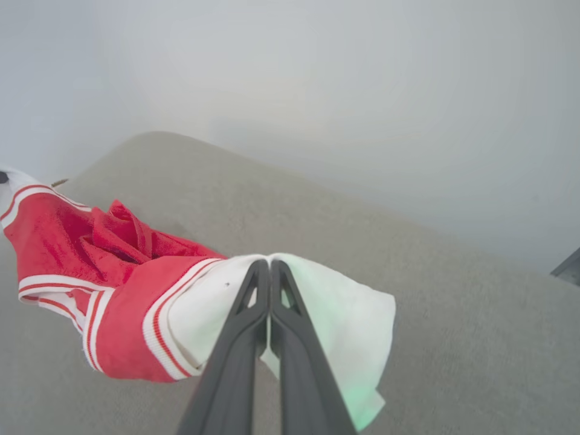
- Using depth, how far is pixel x=418, y=342 from pixel x=289, y=59?
[A] 1091 millimeters
[B] 511 millimeters
[C] 239 millimeters
- B
- Using depth, how far is pixel x=567, y=389 from pixel x=35, y=420?
[A] 1179 millimeters
[B] 544 millimeters
- B
- Using depth, how far is pixel x=454, y=134 from pixel x=2, y=252?
[A] 417 millimeters
[B] 750 millimeters
[C] 2429 millimeters
[D] 1350 millimeters
- B
- How much distance separates the camera from pixel x=533, y=300?
[A] 615 millimeters
[B] 354 millimeters
- B
- camera distance: pixel x=289, y=59 less than pixel x=418, y=342?
[A] No
[B] Yes
- A
- Pixel x=2, y=252 — depth?
[A] 416 millimeters
[B] 1357 millimeters
[C] 752 millimeters
[D] 231 millimeters
- A
